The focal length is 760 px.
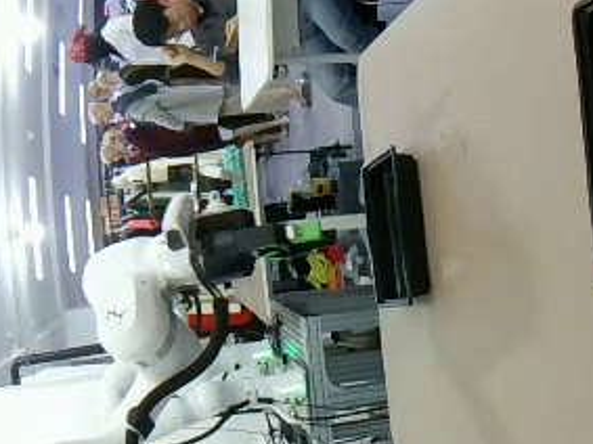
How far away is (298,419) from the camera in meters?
2.578

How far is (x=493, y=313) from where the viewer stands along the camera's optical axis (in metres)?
0.699

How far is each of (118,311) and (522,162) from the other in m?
0.561

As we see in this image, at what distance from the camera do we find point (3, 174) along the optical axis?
5.185 meters

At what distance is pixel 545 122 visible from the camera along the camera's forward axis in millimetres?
579

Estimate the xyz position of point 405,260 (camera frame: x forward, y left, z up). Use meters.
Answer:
(0.869, -0.125, -0.044)

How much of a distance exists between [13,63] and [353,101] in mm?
3619

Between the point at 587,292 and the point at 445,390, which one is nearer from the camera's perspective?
the point at 587,292

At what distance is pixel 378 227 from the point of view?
924 millimetres

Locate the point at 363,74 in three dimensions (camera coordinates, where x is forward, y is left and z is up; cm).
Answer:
(107.2, -9.1, 21.2)

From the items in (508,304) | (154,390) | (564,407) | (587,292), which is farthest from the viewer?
(154,390)

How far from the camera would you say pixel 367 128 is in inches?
42.67

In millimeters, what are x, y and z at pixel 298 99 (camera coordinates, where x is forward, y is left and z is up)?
(5245, 0, 851)

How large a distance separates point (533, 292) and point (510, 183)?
10.0 cm

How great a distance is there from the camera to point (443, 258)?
32.38 inches

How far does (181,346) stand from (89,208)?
21.078ft

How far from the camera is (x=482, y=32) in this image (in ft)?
2.217

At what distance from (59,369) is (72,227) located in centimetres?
285.7

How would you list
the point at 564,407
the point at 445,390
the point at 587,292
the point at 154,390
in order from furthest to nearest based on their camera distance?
the point at 154,390 > the point at 445,390 > the point at 564,407 > the point at 587,292

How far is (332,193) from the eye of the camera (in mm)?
3257

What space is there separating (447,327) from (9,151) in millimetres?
5118

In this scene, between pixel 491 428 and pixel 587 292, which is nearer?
pixel 587 292

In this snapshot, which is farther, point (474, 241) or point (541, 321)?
point (474, 241)
